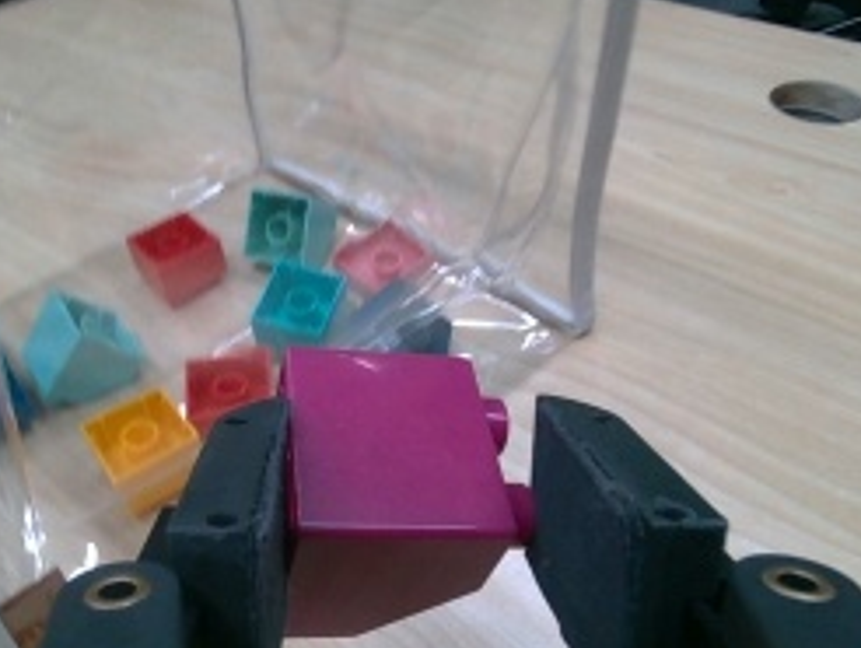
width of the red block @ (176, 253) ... 0.035 meters
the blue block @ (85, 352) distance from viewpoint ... 0.289 meters
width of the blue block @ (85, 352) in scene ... 0.042 meters
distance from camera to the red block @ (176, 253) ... 0.330 meters
